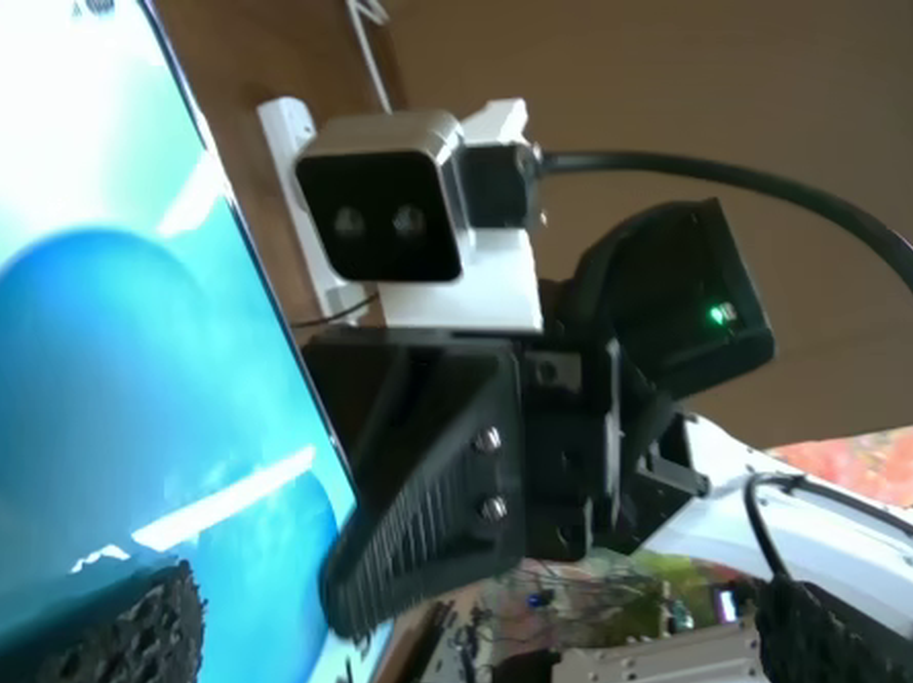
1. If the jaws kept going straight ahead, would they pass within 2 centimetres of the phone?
no
